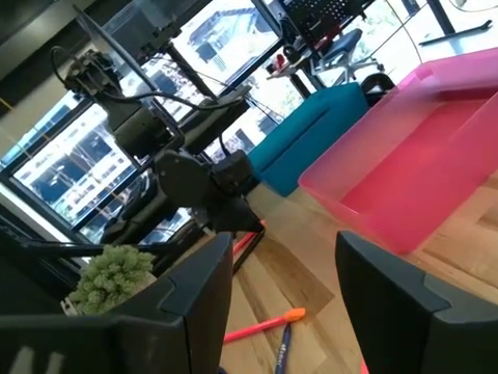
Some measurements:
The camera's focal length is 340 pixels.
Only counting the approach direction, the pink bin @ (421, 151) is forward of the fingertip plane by 341 mm.
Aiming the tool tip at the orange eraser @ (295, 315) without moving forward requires 30 mm right and 203 mm down.
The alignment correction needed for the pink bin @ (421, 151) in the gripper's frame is 208 mm right and 56 mm down.
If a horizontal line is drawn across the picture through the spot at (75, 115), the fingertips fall below it.
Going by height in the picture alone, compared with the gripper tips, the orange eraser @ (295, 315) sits lower.
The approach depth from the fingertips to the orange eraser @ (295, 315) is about 198 mm.
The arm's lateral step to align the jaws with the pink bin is 208 mm right.
